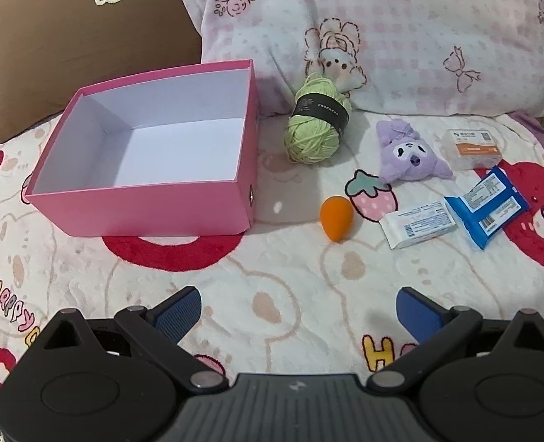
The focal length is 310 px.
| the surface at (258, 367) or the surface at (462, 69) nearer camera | the surface at (258, 367) |
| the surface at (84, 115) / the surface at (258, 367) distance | 0.448 meters |
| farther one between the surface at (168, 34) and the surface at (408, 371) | the surface at (168, 34) |
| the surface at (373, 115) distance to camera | 0.449 meters |
